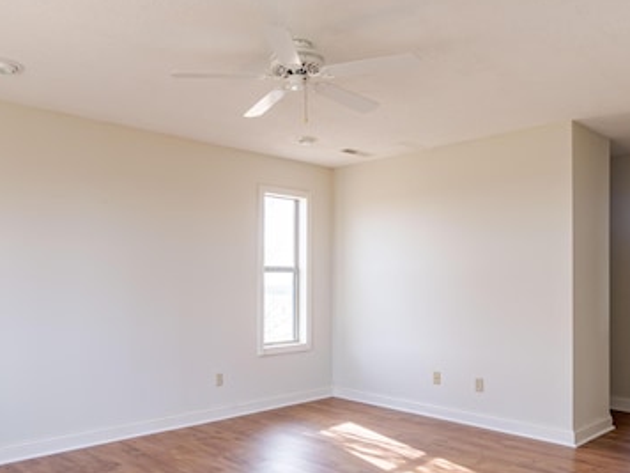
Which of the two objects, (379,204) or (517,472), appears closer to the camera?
(517,472)

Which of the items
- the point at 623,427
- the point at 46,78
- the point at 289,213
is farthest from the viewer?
the point at 289,213

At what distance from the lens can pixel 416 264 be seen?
570 cm

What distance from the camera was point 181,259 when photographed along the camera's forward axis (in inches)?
198

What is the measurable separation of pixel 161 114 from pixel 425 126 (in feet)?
6.94

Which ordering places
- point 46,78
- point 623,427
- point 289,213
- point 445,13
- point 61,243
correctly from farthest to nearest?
point 289,213 → point 623,427 → point 61,243 → point 46,78 → point 445,13

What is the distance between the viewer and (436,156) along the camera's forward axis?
5614mm

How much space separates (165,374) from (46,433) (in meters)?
1.06

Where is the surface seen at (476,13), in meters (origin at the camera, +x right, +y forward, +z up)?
(0.76, 2.85, 1.05)

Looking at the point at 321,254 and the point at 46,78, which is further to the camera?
the point at 321,254

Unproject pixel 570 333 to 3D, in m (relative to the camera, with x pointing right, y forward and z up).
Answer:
(2.02, 4.67, -0.78)

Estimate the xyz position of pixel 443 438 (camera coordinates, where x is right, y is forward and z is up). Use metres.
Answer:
(1.04, 4.69, -1.66)

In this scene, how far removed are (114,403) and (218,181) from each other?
2187 mm

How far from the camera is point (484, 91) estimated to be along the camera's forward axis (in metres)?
3.96

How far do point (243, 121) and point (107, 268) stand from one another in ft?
5.25

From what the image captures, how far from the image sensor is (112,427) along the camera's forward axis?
14.5 feet

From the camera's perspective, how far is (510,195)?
510 cm

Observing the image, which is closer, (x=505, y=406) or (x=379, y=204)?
(x=505, y=406)

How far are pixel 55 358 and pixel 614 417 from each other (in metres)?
5.12

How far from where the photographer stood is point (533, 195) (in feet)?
16.3

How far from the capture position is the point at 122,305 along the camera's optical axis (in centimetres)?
459

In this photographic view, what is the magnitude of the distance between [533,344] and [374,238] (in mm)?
1929

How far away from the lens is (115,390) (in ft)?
14.7
